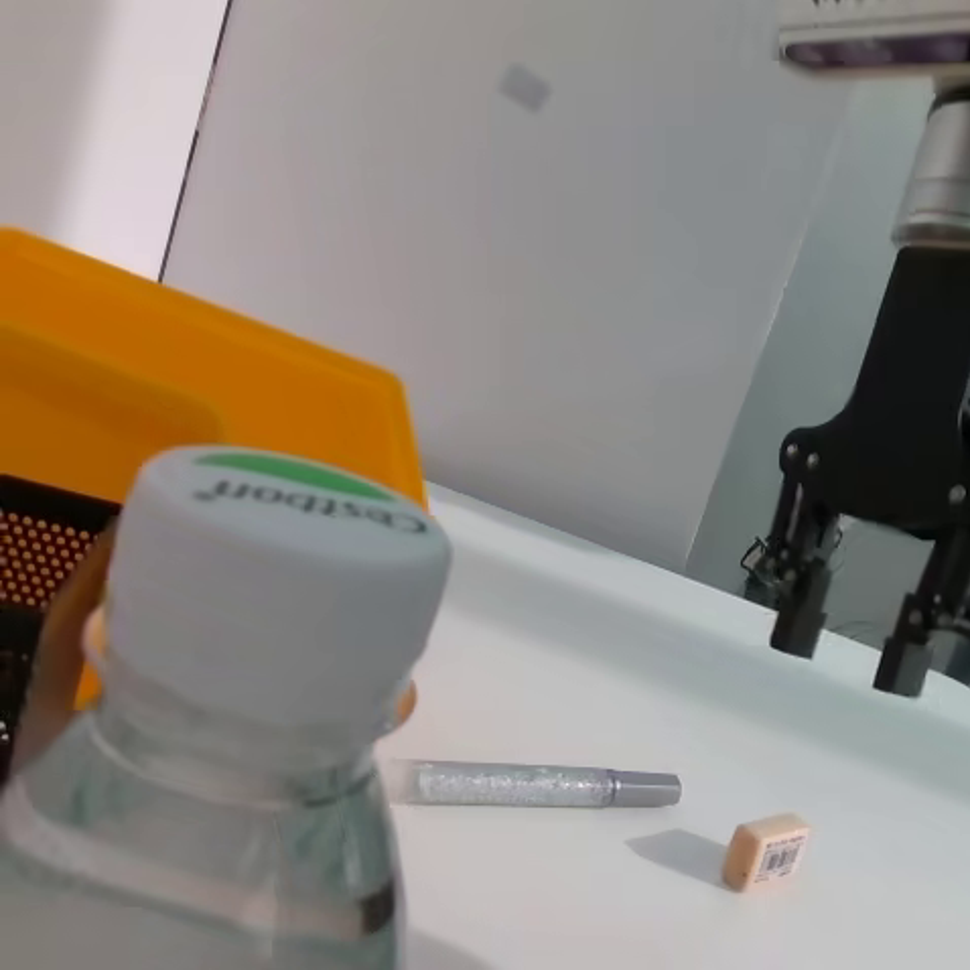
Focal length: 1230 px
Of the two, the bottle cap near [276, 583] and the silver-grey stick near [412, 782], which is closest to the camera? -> bottle cap
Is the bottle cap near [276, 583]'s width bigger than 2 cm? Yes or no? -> yes
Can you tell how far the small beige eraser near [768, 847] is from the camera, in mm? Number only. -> 439
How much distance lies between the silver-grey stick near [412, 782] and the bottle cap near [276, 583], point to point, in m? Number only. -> 0.327
